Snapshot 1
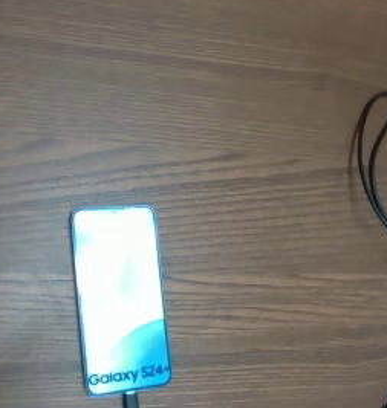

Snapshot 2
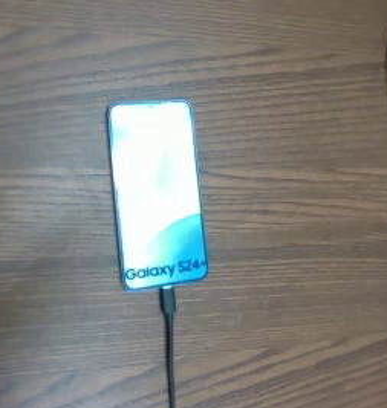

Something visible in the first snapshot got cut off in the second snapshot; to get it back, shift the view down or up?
up
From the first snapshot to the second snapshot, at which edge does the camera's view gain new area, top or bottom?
bottom
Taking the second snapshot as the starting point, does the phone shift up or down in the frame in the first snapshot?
down
